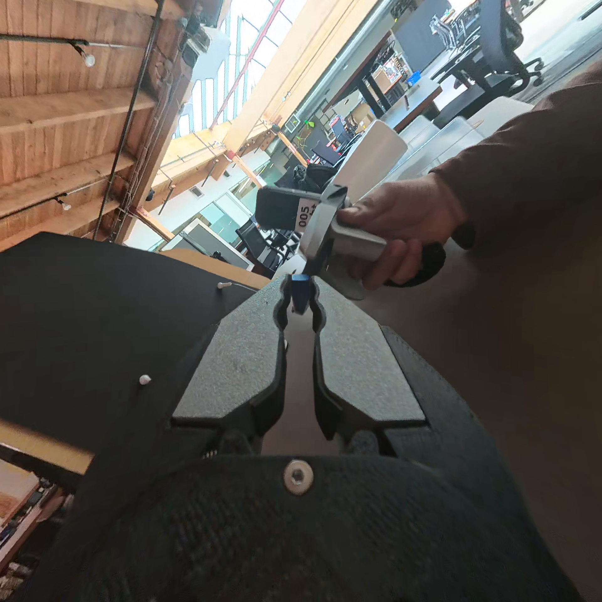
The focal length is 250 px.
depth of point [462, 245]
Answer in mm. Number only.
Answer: 275
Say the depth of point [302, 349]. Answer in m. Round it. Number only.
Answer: 0.41
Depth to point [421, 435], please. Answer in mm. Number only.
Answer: 61
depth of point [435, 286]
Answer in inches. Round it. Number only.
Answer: 11
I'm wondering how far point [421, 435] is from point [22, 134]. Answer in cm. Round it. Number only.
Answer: 485
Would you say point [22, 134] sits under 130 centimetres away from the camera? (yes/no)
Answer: no
